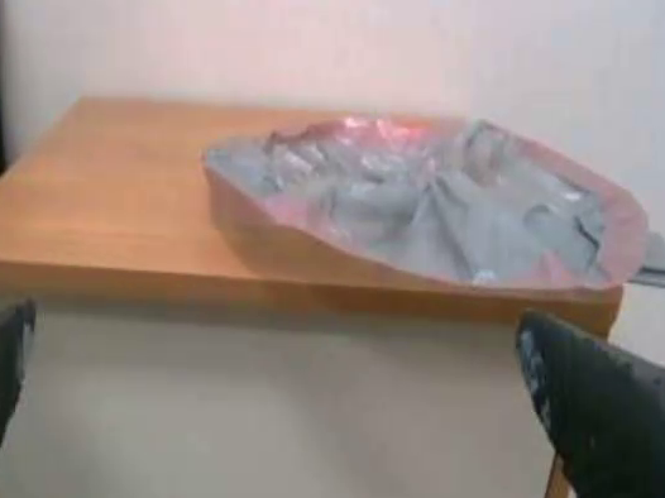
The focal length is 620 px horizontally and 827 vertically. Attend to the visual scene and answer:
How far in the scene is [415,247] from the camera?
31.9 cm

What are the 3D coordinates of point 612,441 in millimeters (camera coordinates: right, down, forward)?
(43, 23, 102)

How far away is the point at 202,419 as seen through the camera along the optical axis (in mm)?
372

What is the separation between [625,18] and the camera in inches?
26.04

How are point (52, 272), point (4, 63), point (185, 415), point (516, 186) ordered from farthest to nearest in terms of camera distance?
point (4, 63)
point (516, 186)
point (185, 415)
point (52, 272)

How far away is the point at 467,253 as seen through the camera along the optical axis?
0.317 meters

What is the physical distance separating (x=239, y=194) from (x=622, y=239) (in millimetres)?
211

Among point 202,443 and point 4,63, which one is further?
point 4,63

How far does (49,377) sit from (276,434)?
142mm

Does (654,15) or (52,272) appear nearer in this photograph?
(52,272)

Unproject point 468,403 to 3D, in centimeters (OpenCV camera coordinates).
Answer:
(8.0, 7.0, 38.5)

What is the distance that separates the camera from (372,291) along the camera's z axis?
1.108 ft

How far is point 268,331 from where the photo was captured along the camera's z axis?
35.8 cm

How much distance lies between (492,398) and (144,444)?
0.701 ft

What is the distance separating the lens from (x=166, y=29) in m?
0.620

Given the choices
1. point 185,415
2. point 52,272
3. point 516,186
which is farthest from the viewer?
point 516,186

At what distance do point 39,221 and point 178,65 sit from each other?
0.299m

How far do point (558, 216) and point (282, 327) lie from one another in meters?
0.169

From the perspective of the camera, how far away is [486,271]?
307 mm

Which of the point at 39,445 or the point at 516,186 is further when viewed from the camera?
the point at 516,186

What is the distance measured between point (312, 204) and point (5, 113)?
46.8 centimetres

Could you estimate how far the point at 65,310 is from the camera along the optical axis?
0.341m

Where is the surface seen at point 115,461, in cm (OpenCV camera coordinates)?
(-13.9, 10.2, 37.6)
